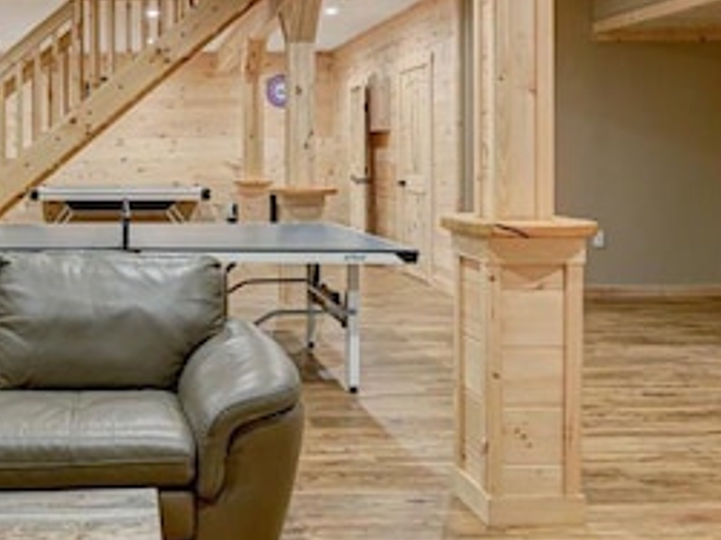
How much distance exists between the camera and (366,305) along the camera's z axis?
22.2 ft

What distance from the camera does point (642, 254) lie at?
7.50 metres

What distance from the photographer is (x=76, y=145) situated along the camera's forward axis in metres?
5.45

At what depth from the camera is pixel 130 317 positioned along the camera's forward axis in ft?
8.52

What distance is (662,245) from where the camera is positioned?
7.53 meters

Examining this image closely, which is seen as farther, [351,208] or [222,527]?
[351,208]

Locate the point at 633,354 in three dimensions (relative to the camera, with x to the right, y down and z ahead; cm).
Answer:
(154, 46, 552)

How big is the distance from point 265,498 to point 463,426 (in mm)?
1027

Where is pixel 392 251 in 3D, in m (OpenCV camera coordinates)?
(0.11, -0.10, 3.70)

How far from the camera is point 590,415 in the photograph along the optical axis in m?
4.23

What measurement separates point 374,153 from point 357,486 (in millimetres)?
6840

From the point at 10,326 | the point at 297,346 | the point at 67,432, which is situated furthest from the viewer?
the point at 297,346

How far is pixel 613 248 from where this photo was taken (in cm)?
744

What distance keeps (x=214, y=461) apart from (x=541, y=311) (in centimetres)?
122

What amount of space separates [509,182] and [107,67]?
419cm

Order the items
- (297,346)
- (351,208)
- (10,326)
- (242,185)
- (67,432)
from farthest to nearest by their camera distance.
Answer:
(351,208), (242,185), (297,346), (10,326), (67,432)

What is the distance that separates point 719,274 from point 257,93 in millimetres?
4174

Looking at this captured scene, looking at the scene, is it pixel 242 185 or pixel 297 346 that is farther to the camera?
pixel 242 185

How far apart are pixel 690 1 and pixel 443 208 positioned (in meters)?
2.46

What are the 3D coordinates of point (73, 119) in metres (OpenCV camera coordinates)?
(-2.11, -1.10, 5.36)

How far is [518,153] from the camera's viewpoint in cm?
274

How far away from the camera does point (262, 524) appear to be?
227cm
